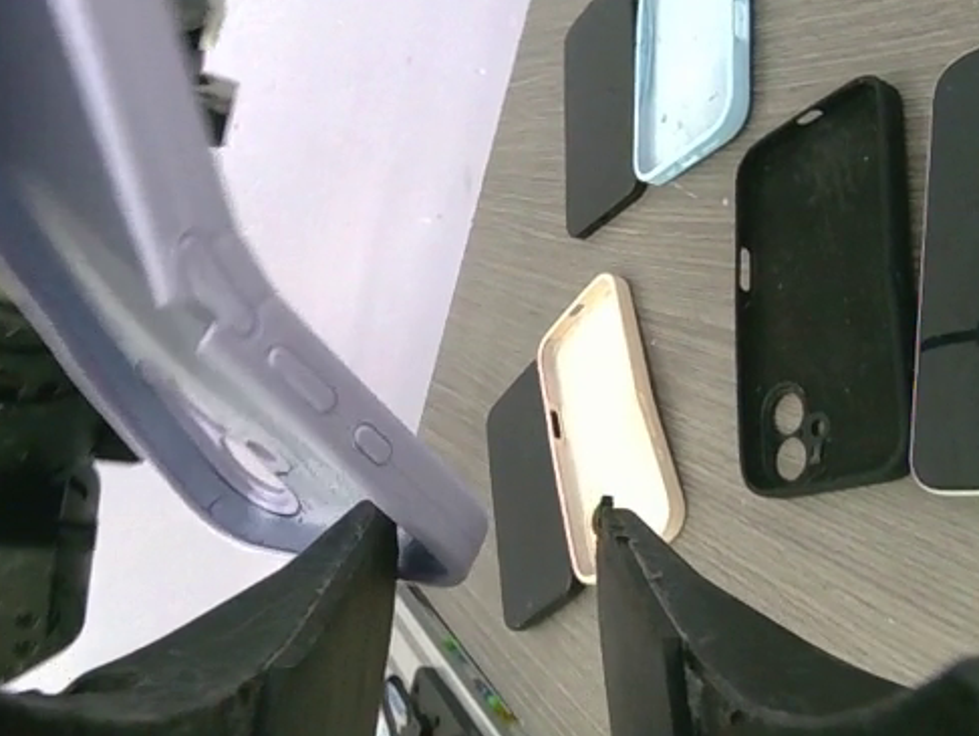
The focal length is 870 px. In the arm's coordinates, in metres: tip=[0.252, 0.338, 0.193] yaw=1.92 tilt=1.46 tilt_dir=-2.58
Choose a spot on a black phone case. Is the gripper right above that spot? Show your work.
Black phone case: at (822, 174)
Where the gripper would land: (492, 522)
Error right in the image ≈ -0.046 m, after correcting for the viewing angle (in raw pixels, the point is right of the landing spot)
Error up in the image ≈ 0.184 m
Image right, in the arm's axes = (cos(yaw), sin(yaw)) = (cos(1.92), sin(1.92)) = (-0.342, 0.940)
Image up, in the arm's axes = (-sin(yaw), cos(yaw)) = (-0.940, -0.342)
Move = error right · image right + error up · image up = -0.046 · (-0.342, 0.940) + 0.184 · (-0.940, -0.342) = (-0.157, -0.106) m
Target = tip + move = (0.252, 0.338) + (-0.157, -0.106) = (0.095, 0.232) m
Length of the move = √((-0.157)² + (-0.106)²) = 0.189 m
Lined up (within 0.02 m)? 0.189 ≥ 0.02, so no
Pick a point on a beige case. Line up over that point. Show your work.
Beige case: at (591, 361)
Where the gripper would land: (492, 522)
Error right in the image ≈ -0.208 m, after correcting for the viewing angle (in raw pixels, the point is right of the landing spot)
Error up in the image ≈ 0.181 m
Image right, in the arm's axes = (cos(yaw), sin(yaw)) = (cos(1.92), sin(1.92)) = (-0.342, 0.940)
Image up, in the arm's axes = (-sin(yaw), cos(yaw)) = (-0.940, -0.342)
Move = error right · image right + error up · image up = -0.208 · (-0.342, 0.940) + 0.181 · (-0.940, -0.342) = (-0.099, -0.257) m
Target = tip + move = (0.252, 0.338) + (-0.099, -0.257) = (0.153, 0.081) m
Length of the move = √((-0.099)² + (-0.257)²) = 0.275 m
Already lined up (within 0.02 m)? 0.275 ≥ 0.02, so no
